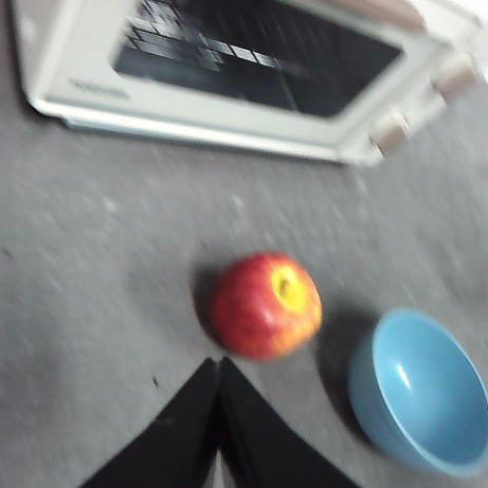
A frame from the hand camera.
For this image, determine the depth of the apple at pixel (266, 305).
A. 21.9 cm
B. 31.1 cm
B
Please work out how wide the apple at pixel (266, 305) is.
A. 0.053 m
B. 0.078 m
B
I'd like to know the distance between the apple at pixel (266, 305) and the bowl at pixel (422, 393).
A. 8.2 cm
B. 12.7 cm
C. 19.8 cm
C
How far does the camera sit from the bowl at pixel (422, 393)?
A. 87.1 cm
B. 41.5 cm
B
